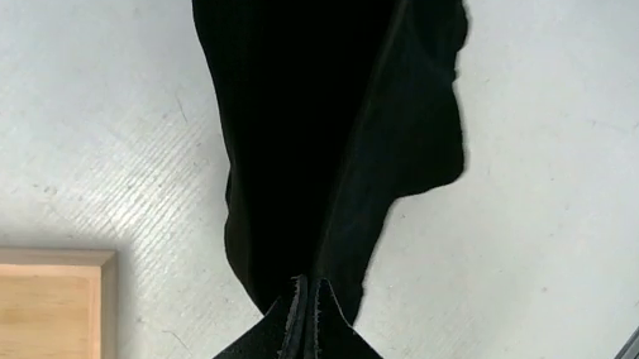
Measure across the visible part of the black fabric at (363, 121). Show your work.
Actual size ≈ 15.9 cm
Opposite edges: (222, 121), (458, 121)
Size in pixels = 458 - 222 = 236 px
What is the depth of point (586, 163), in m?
0.370
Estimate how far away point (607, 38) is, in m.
0.360
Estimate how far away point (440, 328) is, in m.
0.362
